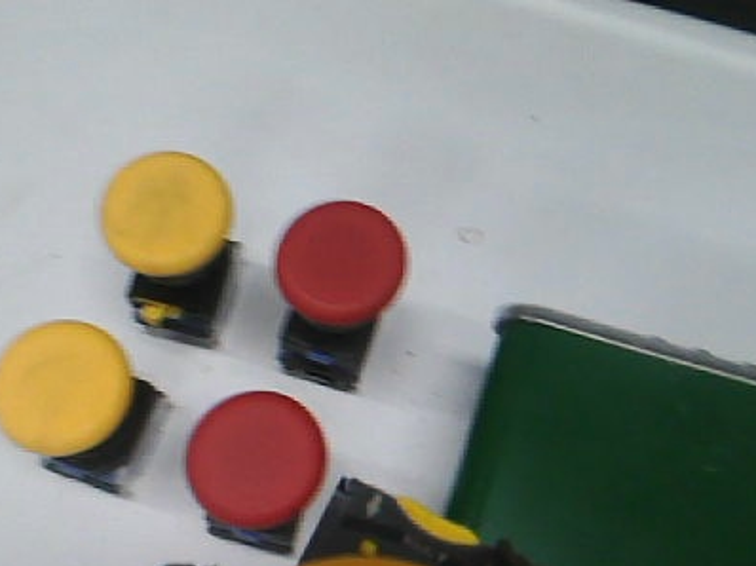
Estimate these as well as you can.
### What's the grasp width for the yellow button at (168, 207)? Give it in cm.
Looks like 4 cm.

